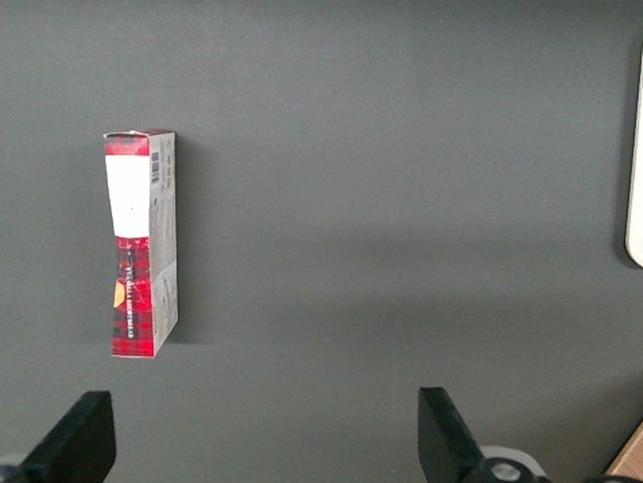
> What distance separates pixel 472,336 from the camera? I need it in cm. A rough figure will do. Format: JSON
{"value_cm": 58}
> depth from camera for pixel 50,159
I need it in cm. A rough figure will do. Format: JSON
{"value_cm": 51}
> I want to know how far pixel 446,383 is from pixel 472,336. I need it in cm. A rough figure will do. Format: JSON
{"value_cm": 7}
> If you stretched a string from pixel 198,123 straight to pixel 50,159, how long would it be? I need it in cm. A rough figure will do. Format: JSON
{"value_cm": 15}
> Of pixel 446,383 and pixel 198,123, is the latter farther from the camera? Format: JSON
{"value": false}
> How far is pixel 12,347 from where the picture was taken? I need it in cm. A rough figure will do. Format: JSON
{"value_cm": 55}
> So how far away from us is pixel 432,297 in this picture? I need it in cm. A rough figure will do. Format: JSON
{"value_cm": 56}
